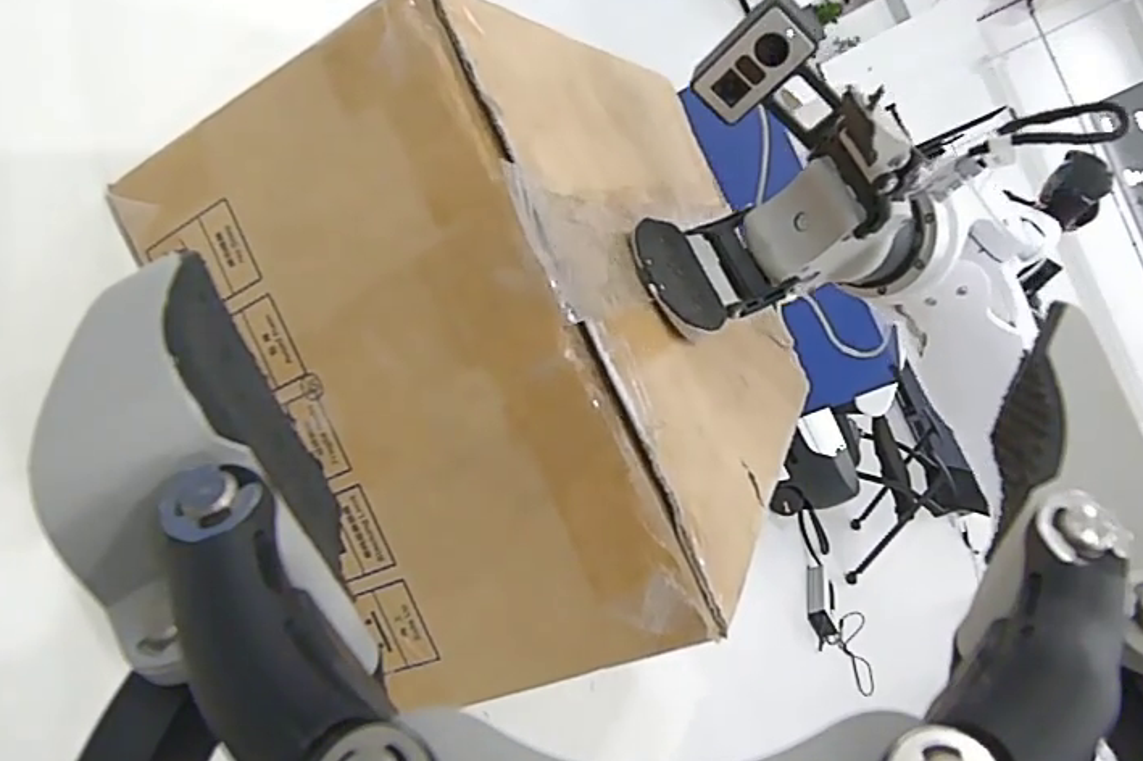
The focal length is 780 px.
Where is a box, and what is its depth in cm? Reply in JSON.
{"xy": [410, 216], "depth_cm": 26.0}
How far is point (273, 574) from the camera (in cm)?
7.3
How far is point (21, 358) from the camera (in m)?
0.246
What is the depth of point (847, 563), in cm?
334.7
